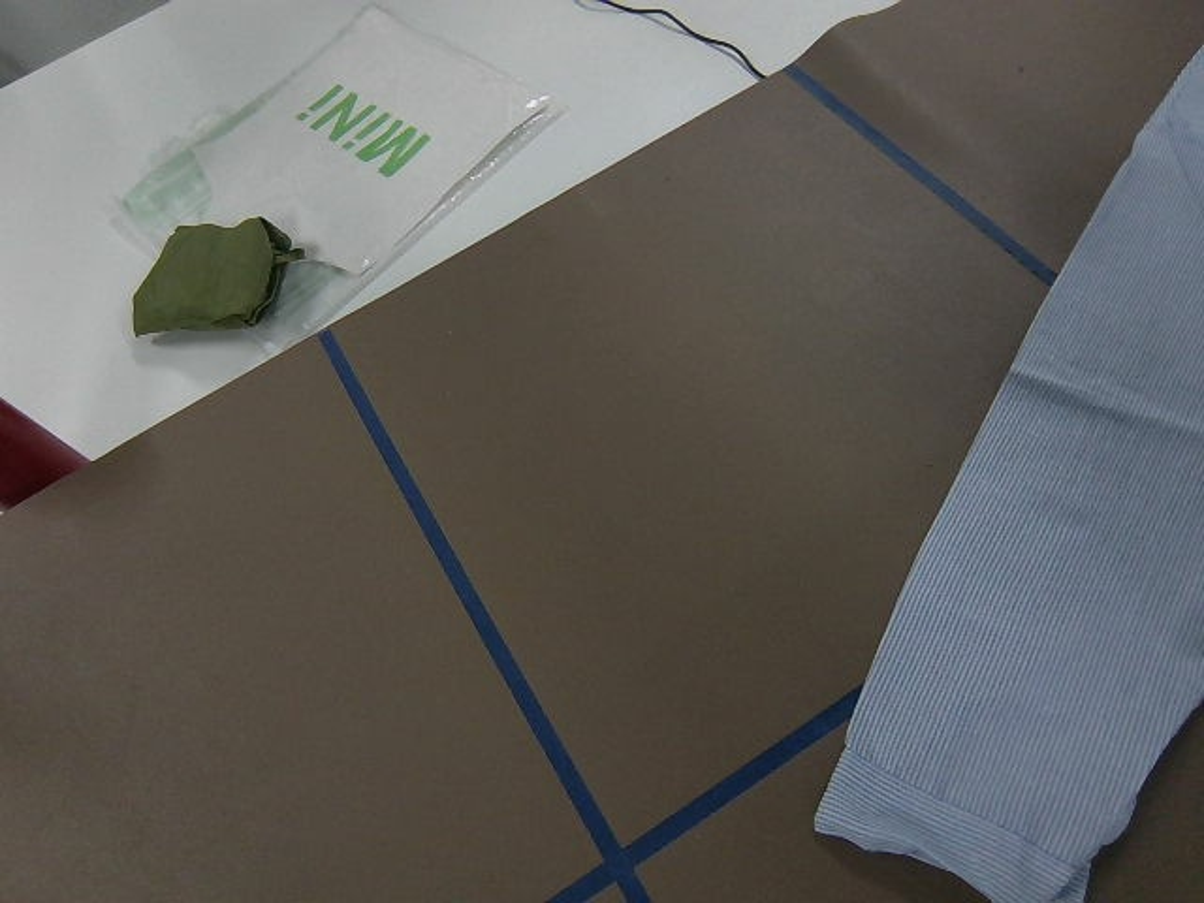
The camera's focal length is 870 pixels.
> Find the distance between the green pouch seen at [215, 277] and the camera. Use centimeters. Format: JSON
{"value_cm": 76.5}
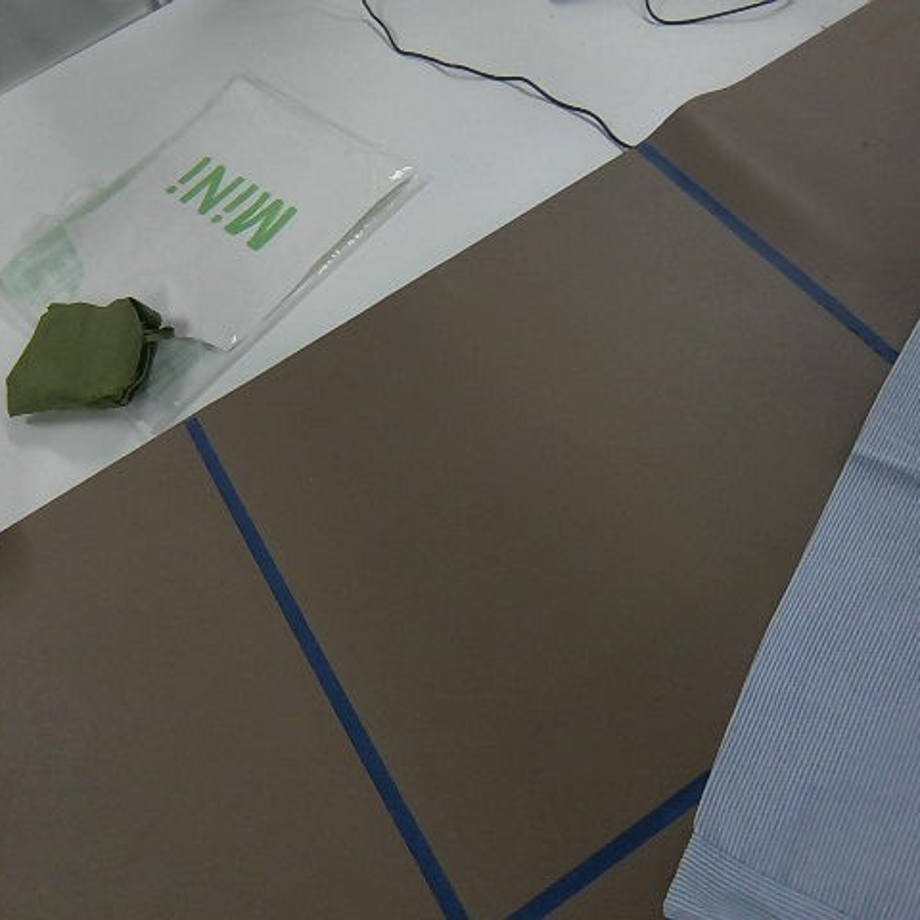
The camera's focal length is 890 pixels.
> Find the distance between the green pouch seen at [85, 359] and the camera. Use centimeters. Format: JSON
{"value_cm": 79.2}
